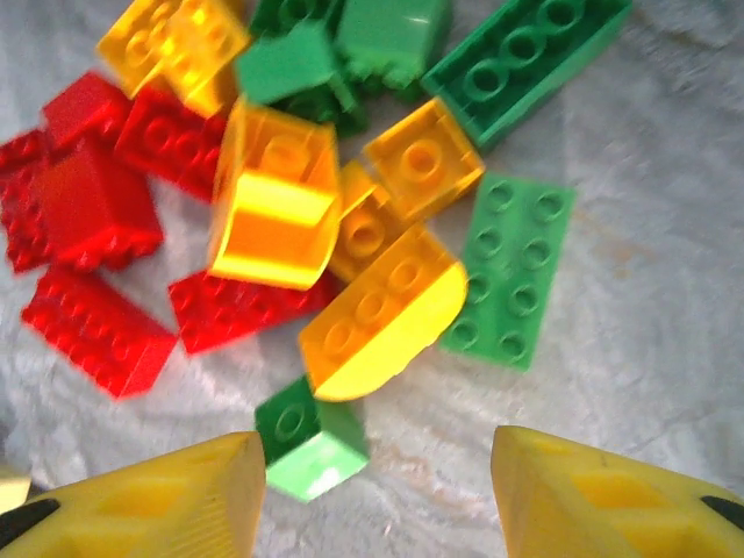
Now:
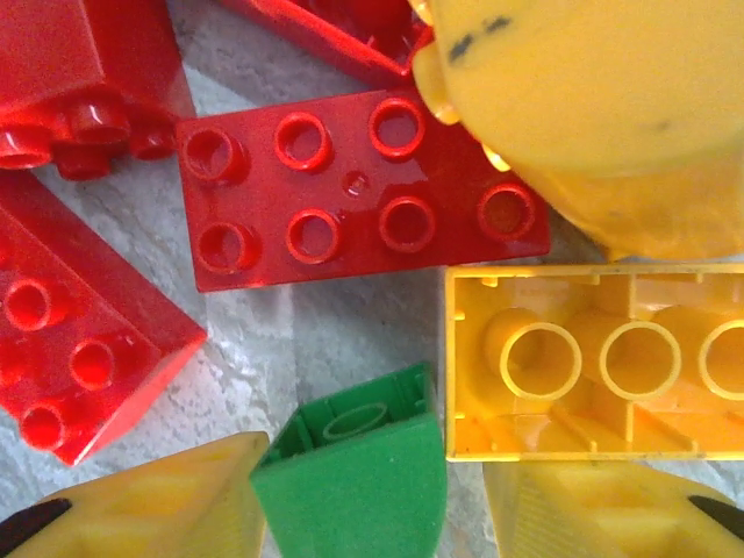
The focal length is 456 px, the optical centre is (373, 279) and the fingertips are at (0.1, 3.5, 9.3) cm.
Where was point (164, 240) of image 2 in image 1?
[156, 293]
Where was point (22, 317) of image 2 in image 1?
[91, 333]
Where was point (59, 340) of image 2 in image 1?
[107, 341]
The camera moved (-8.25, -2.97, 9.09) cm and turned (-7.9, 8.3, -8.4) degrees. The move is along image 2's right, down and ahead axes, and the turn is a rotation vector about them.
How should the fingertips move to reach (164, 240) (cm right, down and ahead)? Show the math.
Match in image 1: (156, 293)
Lens distortion: small
Corrected for the turn = (156, 293) rotated by (7.9, -8.3, 8.4) degrees = (71, 188)
Parallax in x = 71 - 164 = -93 px
Pixels from centre = 71 - 373 = -302 px
Depth = (focal length · move right - pixels from centre · move ahead) / parallax = (456 · (-8.25) - (-302) · 9.09) / (-93) = (-3762 - (-2745.18)) / (-93) = -1016.82 / (-93) = 10.9 cm
Right of the camera = (x - centre x) · depth / focal length = (164 - 373) · 10.9 / 456 = -5.0 cm
Down from the camera = (y - centre y) · depth / focal length = (240 - 279) · 10.9 / 456 = -0.9 cm
From the fingertips = (right, down, depth) - fingertips = (-5.0, -0.9, 10.9) - (0.1, 3.5, 9.3) = (-5.1, -4.4, 1.6) cm
Between the fingers? no
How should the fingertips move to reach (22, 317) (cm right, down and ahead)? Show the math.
Match in image 1: (91, 333)
Lens distortion: small
Corrected for the turn = (91, 333) rotated by (7.9, -8.3, 8.4) degrees = (-11, 221)
Parallax in y = 221 - 317 = -96 px
Pixels from centre = 221 - 279 = -58 px
Depth = (focal length · move down - pixels from centre · move ahead) / parallax = (456 · (-2.97) - (-58) · 9.09) / (-96) = (-1354.32 - (-527.22)) / (-96) = -827.1 / (-96) = 8.6 cm
Right of the camera = (x - centre x) · depth / focal length = (22 - 373) · 8.6 / 456 = -6.6 cm
Down from the camera = (y - centre y) · depth / focal length = (317 - 279) · 8.6 / 456 = 0.7 cm
From the fingertips = (right, down, depth) - fingertips = (-6.6, 0.7, 8.6) - (0.1, 3.5, 9.3) = (-6.7, -2.8, -0.7) cm
Between the fingers? no
